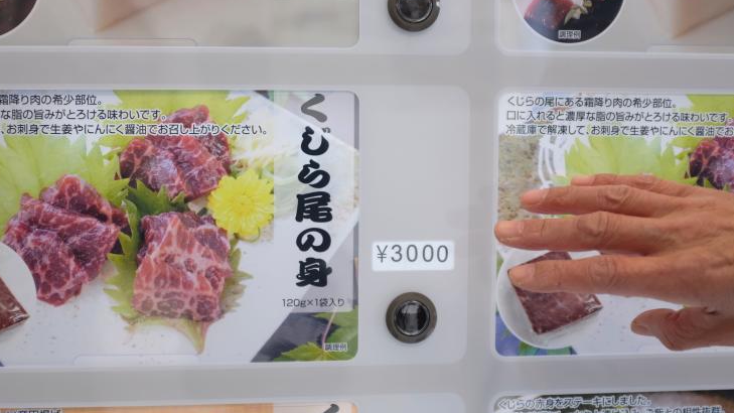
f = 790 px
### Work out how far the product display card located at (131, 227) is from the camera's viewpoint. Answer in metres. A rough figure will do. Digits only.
0.46

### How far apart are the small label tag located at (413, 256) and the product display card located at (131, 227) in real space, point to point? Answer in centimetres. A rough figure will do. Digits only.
17

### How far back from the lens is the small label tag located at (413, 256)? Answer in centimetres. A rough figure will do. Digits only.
46

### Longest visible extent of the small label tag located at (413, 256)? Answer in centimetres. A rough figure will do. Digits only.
5

